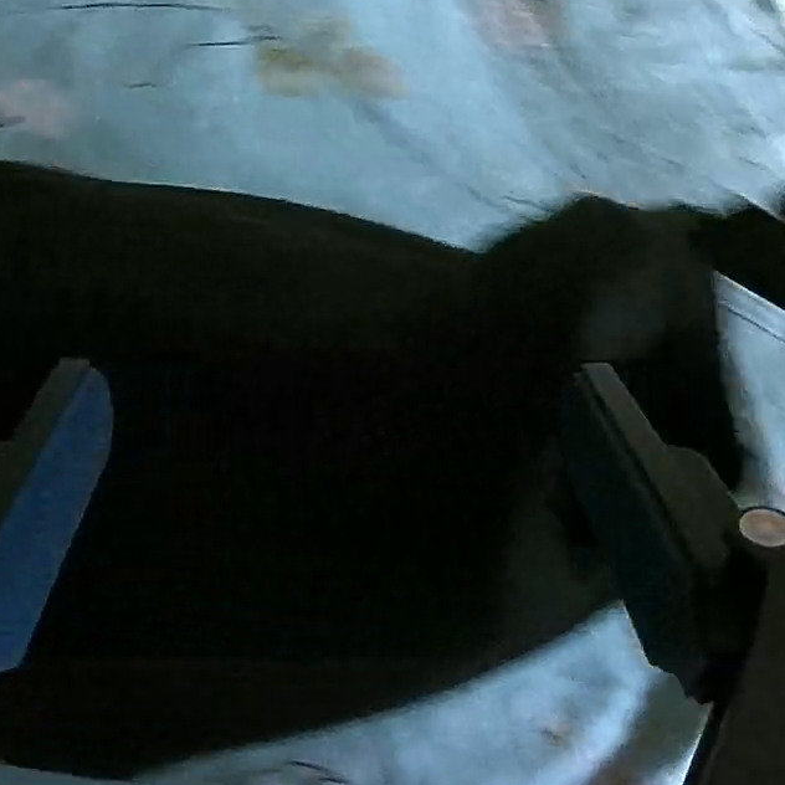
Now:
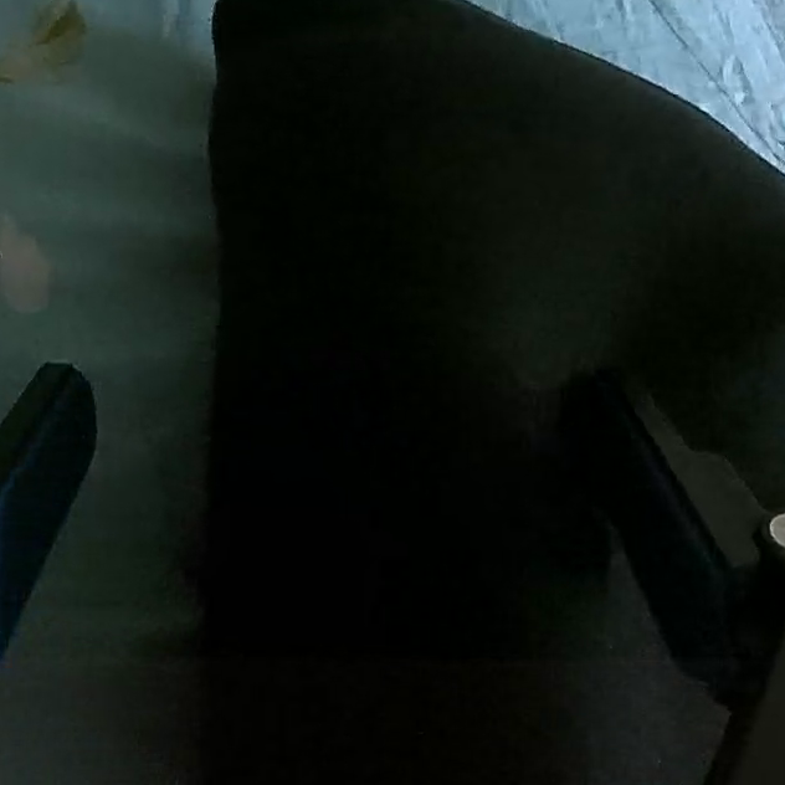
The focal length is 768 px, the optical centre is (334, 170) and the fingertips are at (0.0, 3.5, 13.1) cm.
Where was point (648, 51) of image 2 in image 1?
[355, 157]
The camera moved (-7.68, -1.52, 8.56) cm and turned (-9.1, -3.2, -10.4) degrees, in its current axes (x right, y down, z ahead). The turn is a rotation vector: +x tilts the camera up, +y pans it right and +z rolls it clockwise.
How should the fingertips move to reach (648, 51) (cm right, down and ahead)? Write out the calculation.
Match in image 1: (355, 157)
Lens distortion: too large to triangulate
Depth by eye ~ 25.3 cm
Right of the camera ~ 11.1 cm
Down from the camera ~ -4.2 cm
From the fingertips = (right, down, depth) - fingertips = (11.1, -4.2, 25.3) - (0.0, 3.5, 13.1) = (11.1, -7.7, 12.2) cm
If I closed now, would that point be between the fingertips? no
